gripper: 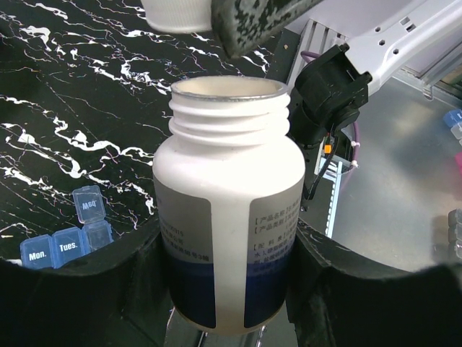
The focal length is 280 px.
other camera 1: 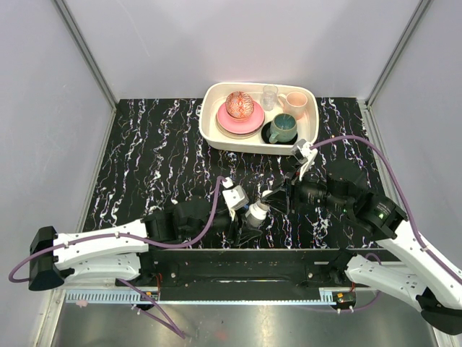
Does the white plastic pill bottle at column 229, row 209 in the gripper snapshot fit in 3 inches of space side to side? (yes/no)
Yes.
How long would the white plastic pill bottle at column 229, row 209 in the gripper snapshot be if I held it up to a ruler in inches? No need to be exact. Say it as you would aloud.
Four inches.
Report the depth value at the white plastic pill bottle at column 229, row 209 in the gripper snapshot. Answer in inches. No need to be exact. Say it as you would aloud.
Three inches.
